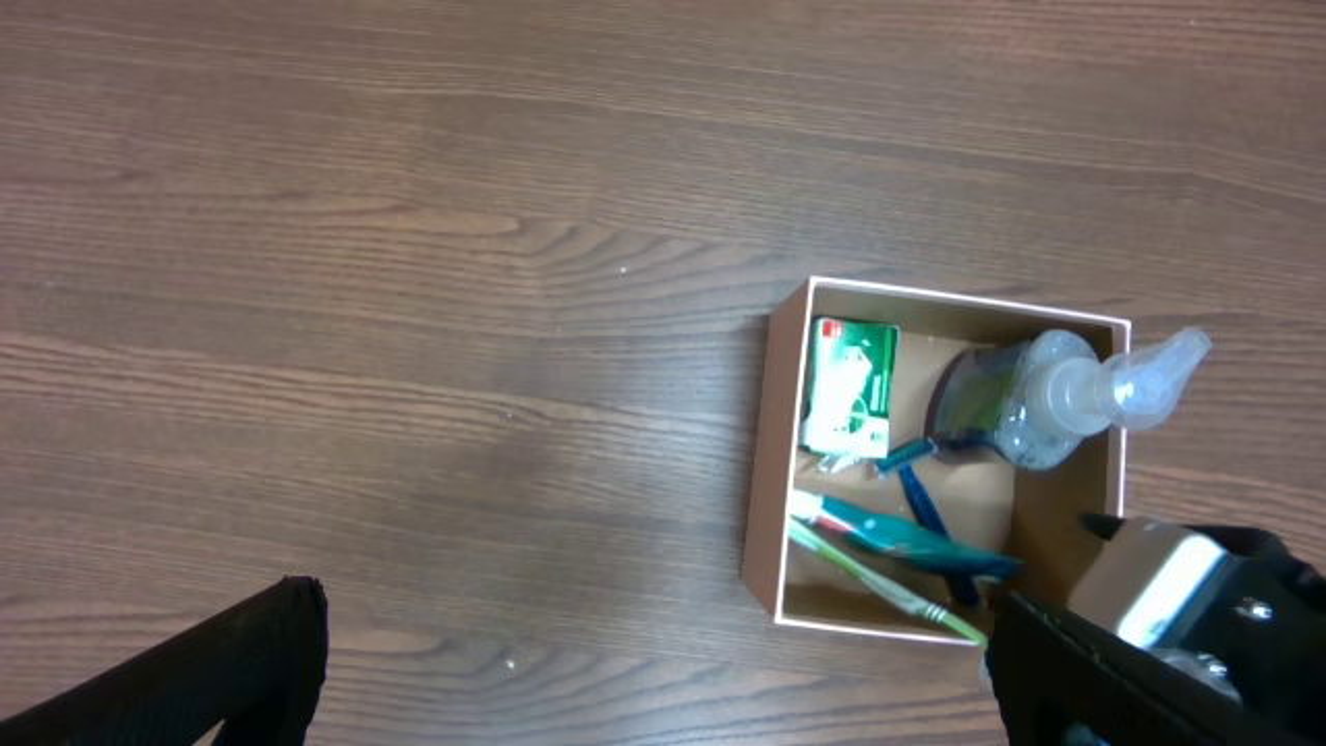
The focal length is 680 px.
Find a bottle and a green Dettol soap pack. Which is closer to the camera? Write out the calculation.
Bottle: at (1028, 394), depth ≈ 35.9 cm
Green Dettol soap pack: at (854, 345), depth ≈ 43.7 cm
Comparison: 35.9 < 43.7
Closer: bottle
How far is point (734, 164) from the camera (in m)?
0.478
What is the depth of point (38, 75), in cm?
45.7
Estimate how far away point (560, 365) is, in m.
0.455
